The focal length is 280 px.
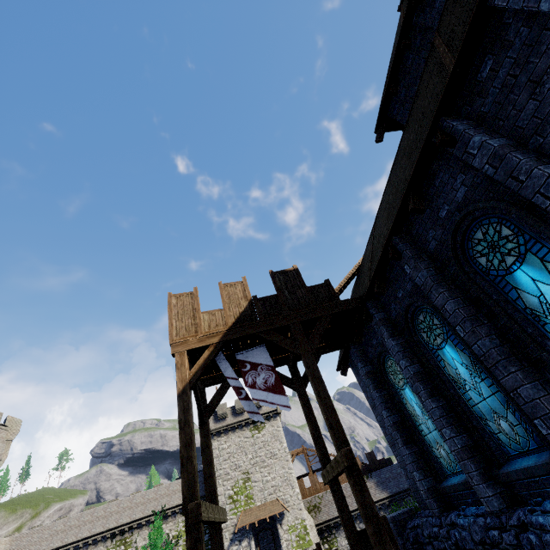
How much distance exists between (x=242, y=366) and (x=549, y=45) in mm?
9673

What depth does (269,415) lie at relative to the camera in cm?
3875

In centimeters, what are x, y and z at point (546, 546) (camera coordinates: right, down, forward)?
(484, 483, 489)

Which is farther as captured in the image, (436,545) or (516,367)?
(436,545)

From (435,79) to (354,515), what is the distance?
42443 millimetres

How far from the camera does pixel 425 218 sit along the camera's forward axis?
22.4 feet

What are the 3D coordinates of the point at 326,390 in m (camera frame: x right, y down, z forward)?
(1.46, 3.31, 7.88)

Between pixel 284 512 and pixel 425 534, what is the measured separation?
1197 inches

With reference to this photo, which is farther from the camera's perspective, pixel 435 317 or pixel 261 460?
pixel 261 460

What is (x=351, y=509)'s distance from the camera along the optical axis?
32.8m

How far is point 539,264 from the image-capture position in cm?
468

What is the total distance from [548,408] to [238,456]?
38744 mm

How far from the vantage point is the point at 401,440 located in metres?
9.52

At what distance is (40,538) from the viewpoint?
1272 inches

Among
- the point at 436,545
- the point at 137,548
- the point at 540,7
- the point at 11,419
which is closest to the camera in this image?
the point at 540,7

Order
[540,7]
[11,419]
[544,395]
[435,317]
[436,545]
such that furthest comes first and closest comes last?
[11,419] → [436,545] → [435,317] → [544,395] → [540,7]

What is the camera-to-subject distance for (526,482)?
569cm

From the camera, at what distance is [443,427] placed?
7195 mm

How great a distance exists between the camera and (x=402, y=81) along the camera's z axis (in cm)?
1048

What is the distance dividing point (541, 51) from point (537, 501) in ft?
26.3

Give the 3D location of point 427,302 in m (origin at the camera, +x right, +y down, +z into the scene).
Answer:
(4.01, 0.73, 7.23)

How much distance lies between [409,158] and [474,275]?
3.38 metres

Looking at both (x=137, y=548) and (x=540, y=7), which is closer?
(x=540, y=7)
